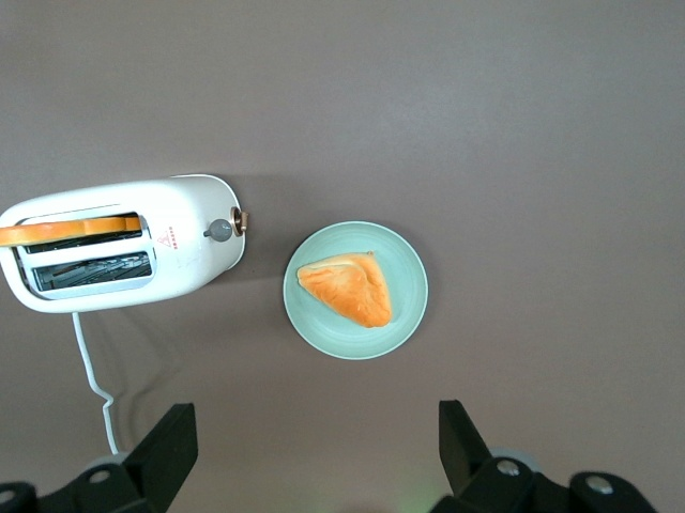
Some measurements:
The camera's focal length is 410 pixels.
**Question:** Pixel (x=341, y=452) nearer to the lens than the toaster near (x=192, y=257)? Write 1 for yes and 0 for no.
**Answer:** 0

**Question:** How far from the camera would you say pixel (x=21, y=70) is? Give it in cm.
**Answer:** 54.4 cm.

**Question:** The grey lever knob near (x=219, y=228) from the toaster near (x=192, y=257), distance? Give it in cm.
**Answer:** 4.1 cm.

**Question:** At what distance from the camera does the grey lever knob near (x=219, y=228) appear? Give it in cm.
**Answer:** 43.4 cm.

